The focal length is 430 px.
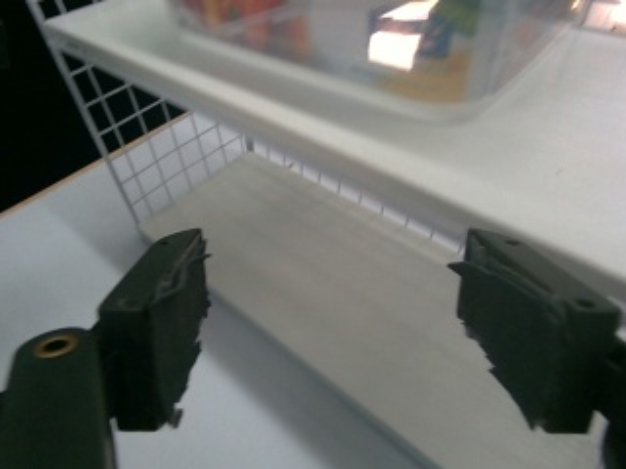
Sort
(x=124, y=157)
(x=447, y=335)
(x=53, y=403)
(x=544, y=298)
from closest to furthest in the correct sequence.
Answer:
(x=53, y=403) → (x=544, y=298) → (x=447, y=335) → (x=124, y=157)

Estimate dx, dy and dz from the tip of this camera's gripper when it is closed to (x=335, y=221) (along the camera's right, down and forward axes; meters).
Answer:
(0.016, -0.018, 0.278)

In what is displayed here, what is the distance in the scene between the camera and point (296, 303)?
13.07 inches

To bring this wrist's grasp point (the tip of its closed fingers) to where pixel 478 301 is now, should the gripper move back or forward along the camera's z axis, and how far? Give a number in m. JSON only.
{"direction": "back", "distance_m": 0.020}

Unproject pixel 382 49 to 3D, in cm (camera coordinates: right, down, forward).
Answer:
(2.4, -6.5, 15.0)

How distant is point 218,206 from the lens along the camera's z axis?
1.361ft

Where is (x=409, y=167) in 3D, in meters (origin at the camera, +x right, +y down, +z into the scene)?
(0.031, -0.022, 0.140)

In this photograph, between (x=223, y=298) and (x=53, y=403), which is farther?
(x=223, y=298)

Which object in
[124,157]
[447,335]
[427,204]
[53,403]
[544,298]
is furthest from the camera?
[124,157]

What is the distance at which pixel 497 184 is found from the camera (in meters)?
0.13

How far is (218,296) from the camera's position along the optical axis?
1.132ft

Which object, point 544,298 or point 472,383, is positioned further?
point 472,383

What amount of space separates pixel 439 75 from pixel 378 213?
25.2cm

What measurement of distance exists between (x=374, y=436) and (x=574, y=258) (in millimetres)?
207

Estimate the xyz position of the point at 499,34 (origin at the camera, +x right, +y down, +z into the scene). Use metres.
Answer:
(0.058, -0.062, 0.133)

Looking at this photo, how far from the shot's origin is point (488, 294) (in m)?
0.09

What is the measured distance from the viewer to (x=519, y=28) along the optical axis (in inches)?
5.66

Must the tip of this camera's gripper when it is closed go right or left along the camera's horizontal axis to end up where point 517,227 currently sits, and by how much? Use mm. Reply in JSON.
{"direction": "right", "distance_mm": 46}

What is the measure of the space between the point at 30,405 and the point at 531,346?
0.08 m

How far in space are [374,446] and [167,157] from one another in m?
0.37

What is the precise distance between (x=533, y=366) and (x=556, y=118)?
0.379 feet

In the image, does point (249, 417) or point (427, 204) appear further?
point (249, 417)

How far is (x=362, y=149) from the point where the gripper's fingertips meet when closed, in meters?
0.05

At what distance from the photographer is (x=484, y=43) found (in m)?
0.13

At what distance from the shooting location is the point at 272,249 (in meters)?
0.37

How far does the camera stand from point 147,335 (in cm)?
6.7

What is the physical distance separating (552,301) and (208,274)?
0.31 meters
